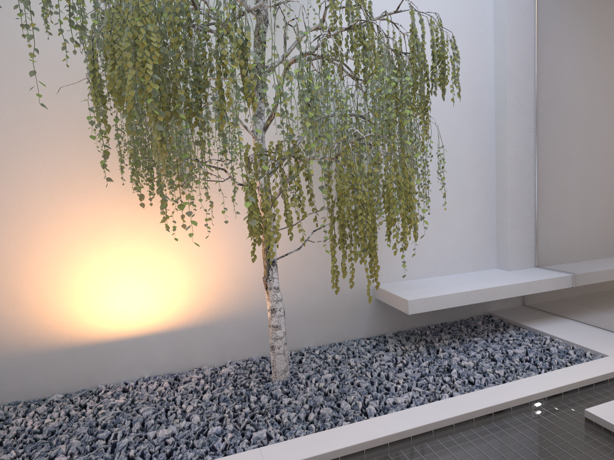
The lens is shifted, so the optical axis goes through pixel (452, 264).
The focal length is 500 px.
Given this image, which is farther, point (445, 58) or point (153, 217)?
point (153, 217)

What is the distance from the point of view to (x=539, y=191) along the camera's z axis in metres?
4.37

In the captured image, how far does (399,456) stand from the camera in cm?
226

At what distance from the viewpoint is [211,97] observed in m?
2.05

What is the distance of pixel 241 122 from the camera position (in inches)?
114

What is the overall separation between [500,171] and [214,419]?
9.43ft

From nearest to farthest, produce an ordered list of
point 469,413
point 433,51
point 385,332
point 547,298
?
point 469,413 → point 433,51 → point 385,332 → point 547,298

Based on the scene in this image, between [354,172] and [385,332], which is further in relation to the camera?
[385,332]

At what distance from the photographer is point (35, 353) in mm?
3056

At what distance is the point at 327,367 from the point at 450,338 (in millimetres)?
998

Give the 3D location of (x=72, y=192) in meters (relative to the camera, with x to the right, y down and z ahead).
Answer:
(-2.28, -0.43, 3.05)

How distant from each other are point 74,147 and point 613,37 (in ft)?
11.5

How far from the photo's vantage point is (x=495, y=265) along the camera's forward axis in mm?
4543

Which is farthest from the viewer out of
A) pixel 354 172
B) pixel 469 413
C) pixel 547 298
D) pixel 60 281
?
pixel 547 298

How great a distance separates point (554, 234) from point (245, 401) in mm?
2655

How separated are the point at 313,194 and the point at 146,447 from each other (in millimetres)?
1433

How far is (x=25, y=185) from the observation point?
9.65ft

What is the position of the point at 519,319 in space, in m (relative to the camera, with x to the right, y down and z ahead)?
(0.61, 0.47, 4.26)

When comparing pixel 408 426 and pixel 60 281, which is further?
pixel 60 281

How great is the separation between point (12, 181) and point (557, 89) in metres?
3.68

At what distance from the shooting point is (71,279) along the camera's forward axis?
3.10m

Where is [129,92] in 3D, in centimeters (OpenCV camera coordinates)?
(-114, -61, 178)

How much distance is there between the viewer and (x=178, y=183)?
10.2 ft
